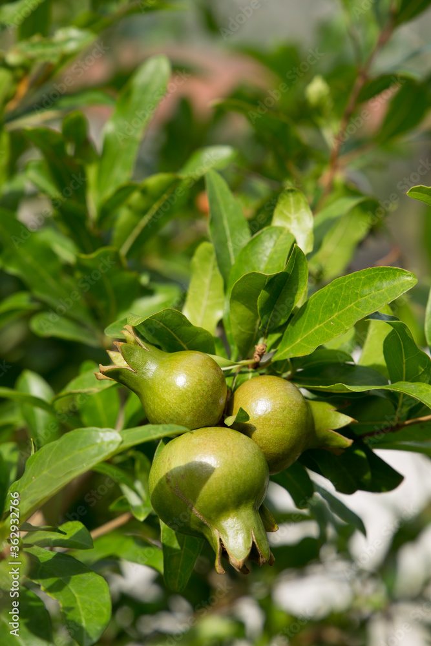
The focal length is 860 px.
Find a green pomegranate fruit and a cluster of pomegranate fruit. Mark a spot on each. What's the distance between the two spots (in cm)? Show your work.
Green pomegranate fruit: pixel (216, 493), depth ~ 25.0 cm
Cluster of pomegranate fruit: pixel (212, 449), depth ~ 25.3 cm
Offset across the image ~ 1.2 cm
Depth offset = 25.3 - 25.0 = 0.3 cm
Total distance = sqrt(offset across the image**2 + depth offset**2) = sqrt(1.2**2 + 0.3**2) = 1.2 cm
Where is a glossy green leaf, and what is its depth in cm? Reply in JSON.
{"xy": [131, 123], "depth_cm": 38.7}
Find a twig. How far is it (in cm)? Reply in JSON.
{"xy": [112, 525], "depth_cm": 33.9}
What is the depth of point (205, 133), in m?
0.569
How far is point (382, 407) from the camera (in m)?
0.289
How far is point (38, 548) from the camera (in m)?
0.271
